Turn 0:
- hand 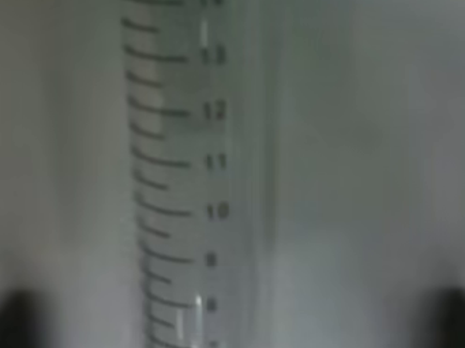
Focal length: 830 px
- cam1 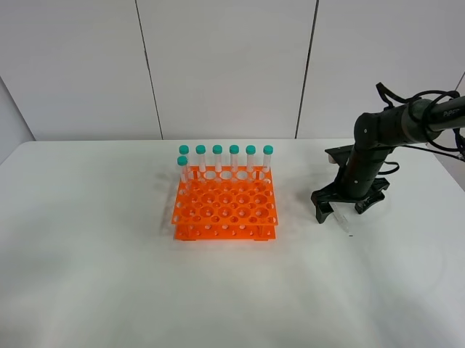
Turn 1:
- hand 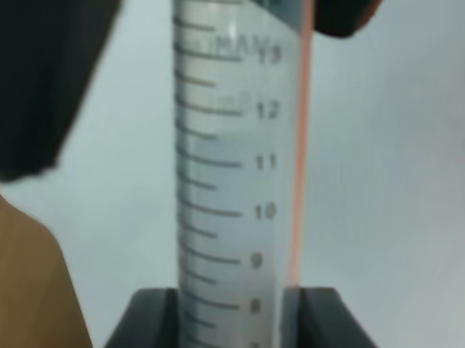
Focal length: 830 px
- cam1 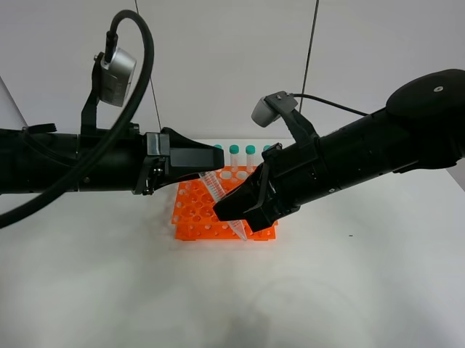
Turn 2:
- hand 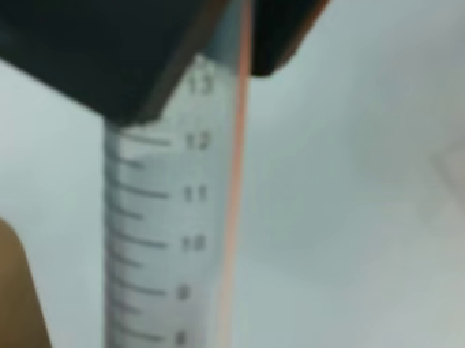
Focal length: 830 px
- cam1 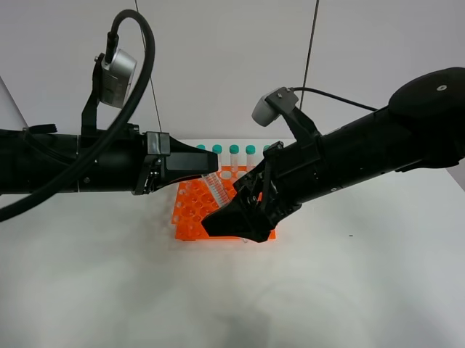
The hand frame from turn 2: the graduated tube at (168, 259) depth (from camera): 10.0 centimeters
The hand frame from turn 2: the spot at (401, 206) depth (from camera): 36.0 centimeters
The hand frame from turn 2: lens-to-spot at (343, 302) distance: 35.2 centimeters
